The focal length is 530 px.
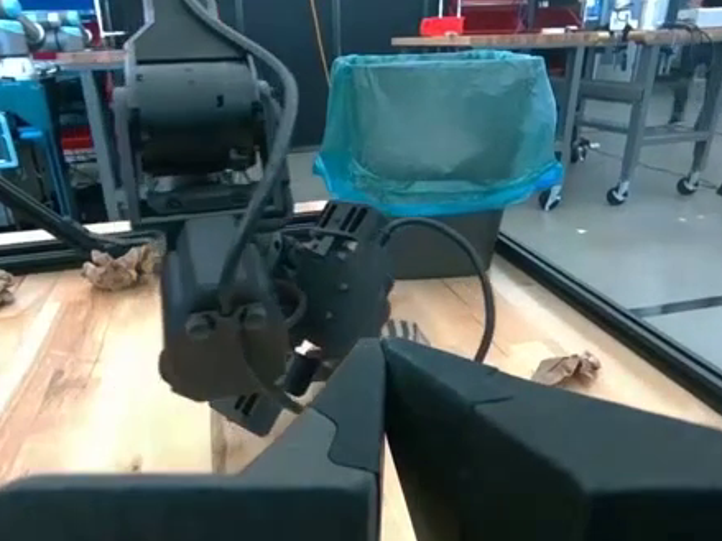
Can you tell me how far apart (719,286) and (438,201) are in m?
2.22

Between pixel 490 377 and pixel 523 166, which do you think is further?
pixel 523 166

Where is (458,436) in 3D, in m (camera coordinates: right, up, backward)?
(0.012, -0.021, -0.067)

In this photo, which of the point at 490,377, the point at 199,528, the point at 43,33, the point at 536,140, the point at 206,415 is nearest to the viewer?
the point at 199,528

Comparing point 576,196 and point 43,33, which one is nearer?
point 43,33

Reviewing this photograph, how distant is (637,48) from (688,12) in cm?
33.8

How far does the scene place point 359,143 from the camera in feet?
1.75

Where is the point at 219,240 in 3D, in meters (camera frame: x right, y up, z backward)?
(-0.069, 0.014, -0.253)

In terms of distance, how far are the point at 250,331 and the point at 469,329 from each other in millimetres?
320

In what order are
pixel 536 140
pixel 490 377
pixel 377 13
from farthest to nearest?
pixel 377 13, pixel 536 140, pixel 490 377

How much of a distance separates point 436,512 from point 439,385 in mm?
17

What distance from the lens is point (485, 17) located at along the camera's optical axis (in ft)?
12.63

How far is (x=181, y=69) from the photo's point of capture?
263 mm

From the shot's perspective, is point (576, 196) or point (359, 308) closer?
point (359, 308)

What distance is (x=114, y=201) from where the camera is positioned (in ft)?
8.65

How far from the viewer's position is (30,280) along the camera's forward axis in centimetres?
62.6

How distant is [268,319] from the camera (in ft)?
0.78

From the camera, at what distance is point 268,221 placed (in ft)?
0.93

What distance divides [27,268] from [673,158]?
4.24m

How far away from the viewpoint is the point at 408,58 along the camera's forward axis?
1.698 feet

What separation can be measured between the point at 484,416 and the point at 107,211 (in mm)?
2947

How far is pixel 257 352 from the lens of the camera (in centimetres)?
24.5

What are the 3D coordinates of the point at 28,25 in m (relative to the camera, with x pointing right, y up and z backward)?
(-1.459, 1.075, -2.218)
